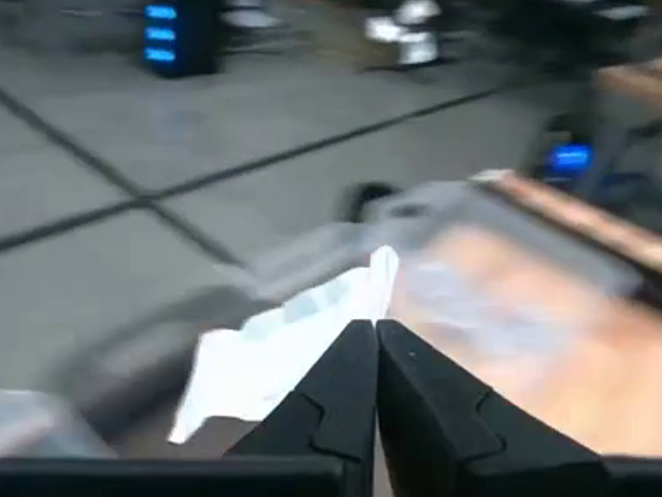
1. How far into the scene is point 340,356, counting from the camera?
0.09 m
2. Point 418,78 to point 512,130, how far?
0.95 m
3. Tell me: point 512,130 or point 14,370, which is nearer the camera?
point 14,370
4. Is the separation between point 418,78 and the camera under 2.5 m?
no
5. does the camera sit more than 6.9 m from point 655,161
no
6. From the camera, how far is point 164,45?
3.13 m
7. Depth of point 518,150 from the viewer?
3.39 m
